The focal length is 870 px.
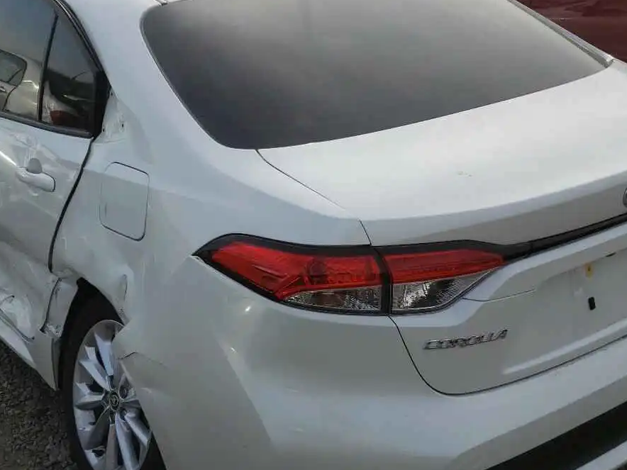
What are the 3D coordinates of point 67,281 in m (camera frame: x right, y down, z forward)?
(-0.76, 0.14, 2.64)

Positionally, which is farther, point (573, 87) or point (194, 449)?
point (573, 87)

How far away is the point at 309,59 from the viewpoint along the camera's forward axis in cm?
250

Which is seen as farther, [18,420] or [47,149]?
[18,420]

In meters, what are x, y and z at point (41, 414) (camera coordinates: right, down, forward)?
(-1.04, 0.69, 3.26)

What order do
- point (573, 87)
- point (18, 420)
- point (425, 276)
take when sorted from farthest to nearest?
1. point (18, 420)
2. point (573, 87)
3. point (425, 276)

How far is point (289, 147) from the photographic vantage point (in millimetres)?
2162

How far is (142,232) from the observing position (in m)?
2.20

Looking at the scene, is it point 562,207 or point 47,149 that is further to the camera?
point 47,149

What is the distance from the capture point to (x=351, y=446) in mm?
1896

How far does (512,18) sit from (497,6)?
90 millimetres

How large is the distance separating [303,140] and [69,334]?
1.05 metres

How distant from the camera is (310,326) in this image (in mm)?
1879

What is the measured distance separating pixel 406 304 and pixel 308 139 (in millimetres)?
550

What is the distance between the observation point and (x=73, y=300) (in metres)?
2.63

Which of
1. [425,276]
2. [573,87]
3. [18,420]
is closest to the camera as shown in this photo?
[425,276]

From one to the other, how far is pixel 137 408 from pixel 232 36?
1.11m

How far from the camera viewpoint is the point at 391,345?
1879 millimetres

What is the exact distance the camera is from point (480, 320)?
1.90 m

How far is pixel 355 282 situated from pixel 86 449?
132 cm

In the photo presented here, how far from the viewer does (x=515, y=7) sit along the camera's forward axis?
3.13m

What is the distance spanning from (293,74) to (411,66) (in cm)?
36

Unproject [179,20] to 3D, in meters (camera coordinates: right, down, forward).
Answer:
(-0.40, -0.63, 2.55)
